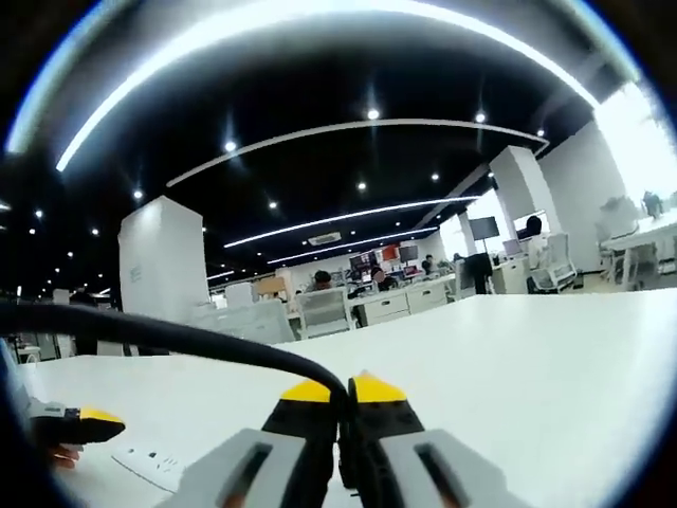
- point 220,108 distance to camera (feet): 5.5
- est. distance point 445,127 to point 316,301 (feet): 10.2
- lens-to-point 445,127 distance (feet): 8.7
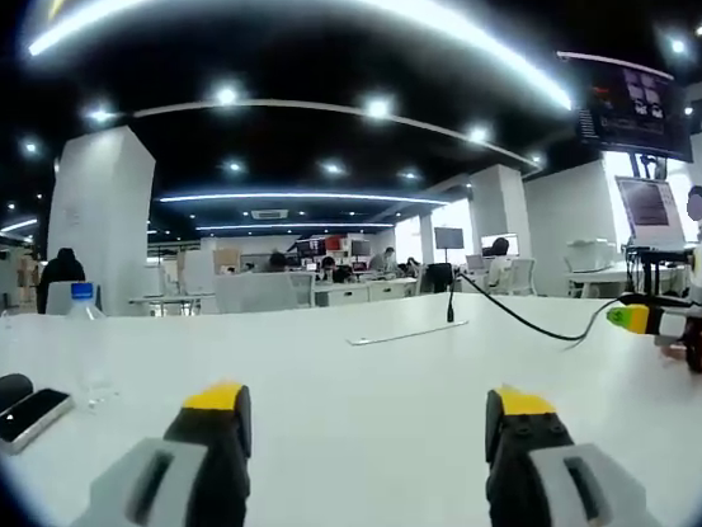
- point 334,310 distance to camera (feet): 3.2
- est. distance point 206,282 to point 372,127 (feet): 9.6
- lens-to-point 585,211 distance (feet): 11.6
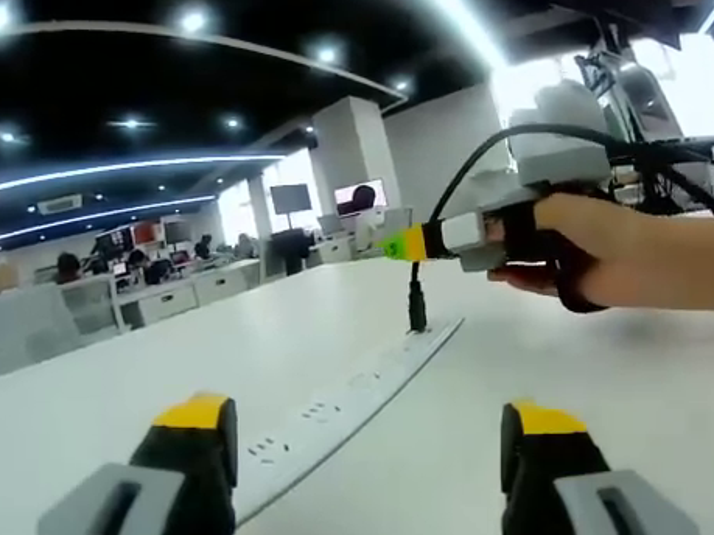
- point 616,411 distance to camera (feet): 0.4
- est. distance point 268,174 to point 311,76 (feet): 8.6
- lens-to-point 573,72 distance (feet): 10.4
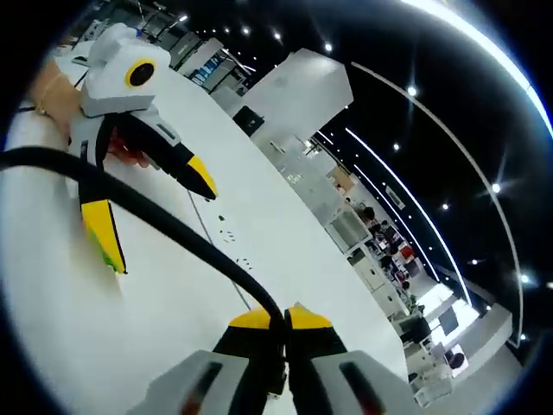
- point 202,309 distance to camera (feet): 0.4
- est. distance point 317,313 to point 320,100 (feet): 10.0
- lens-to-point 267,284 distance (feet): 0.8
